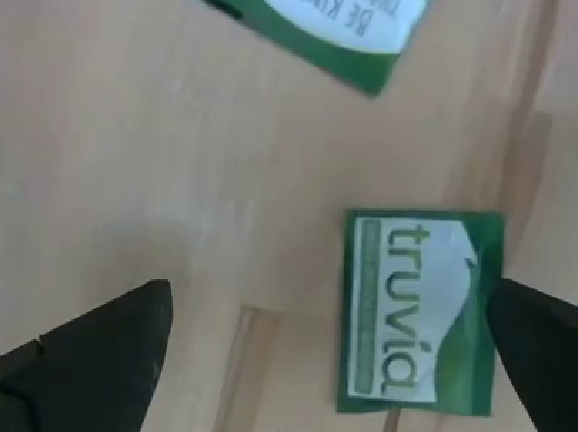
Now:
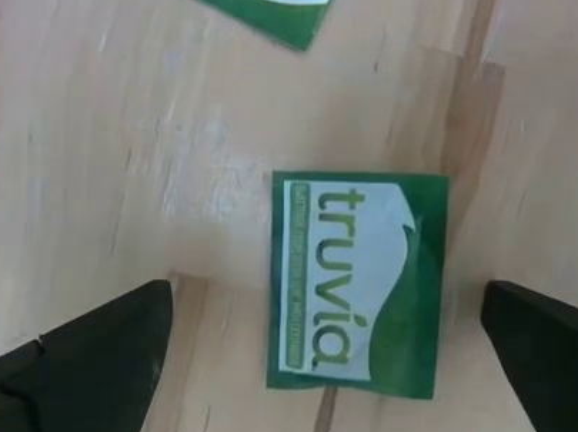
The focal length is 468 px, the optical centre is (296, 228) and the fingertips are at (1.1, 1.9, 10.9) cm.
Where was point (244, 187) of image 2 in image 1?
[318, 223]
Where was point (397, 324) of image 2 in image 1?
[459, 349]
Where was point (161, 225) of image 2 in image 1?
[235, 260]
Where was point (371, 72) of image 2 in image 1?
[435, 117]
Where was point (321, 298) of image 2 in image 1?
[390, 327]
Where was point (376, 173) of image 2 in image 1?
[439, 210]
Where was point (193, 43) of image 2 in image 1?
[270, 86]
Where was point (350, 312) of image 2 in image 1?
[416, 339]
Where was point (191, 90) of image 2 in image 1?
[268, 130]
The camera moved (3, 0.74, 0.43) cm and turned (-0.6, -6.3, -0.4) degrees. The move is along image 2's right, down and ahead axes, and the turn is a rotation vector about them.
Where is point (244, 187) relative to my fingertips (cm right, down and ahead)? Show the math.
Same point in image 1: (318, 223)
Lens distortion: small
With the camera's turn undone = (318, 223) rotated by (0.6, 6.3, 0.4) degrees = (370, 218)
Parallax in x = 370 − 244 = 126 px
Pixels from centre = 370 − 296 = 74 px
Depth = (focal length × move right − pixels from centre × move ahead) ÷ parallax = (468 × 3 − 74 × 0.43) ÷ 126 = (1404 − 31.82) ÷ 126 = 1372.18 ÷ 126 = 10.9 cm
Right of the camera = (x − centre x) × depth ÷ focal length = (244 − 296) × 10.9 ÷ 468 = -1.2 cm
Down from the camera = (y − centre y) × depth ÷ focal length = (187 − 228) × 10.9 ÷ 468 = -1.0 cm
From the fingertips = (right, down, depth) − fingertips = (-1.2, -1.0, 10.9) − (1.1, 1.9, 10.9) = (-2.3, -2.9, 0.0) cm
Between the fingers? no
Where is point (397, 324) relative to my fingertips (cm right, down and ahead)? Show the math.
Same point in image 1: (459, 349)
Lens distortion: small
With the camera's turn undone = (459, 349) rotated by (0.6, 6.3, 0.4) degrees = (518, 351)
Parallax in x = 518 − 397 = 121 px
Pixels from centre = 518 − 296 = 222 px
Depth = (focal length × move right − pixels from centre × move ahead) ÷ parallax = (468 × 3 − 222 × 0.43) ÷ 121 = (1404 − 95.46) ÷ 121 = 1308.54 ÷ 121 = 10.8 cm
Right of the camera = (x − centre x) × depth ÷ focal length = (397 − 296) × 10.8 ÷ 468 = 2.3 cm
Down from the camera = (y − centre y) × depth ÷ focal length = (324 − 228) × 10.8 ÷ 468 = 2.2 cm
From the fingertips = (right, down, depth) − fingertips = (2.3, 2.2, 10.8) − (1.1, 1.9, 10.9) = (1.2, 0.3, -0.1) cm
Between the fingers? yes
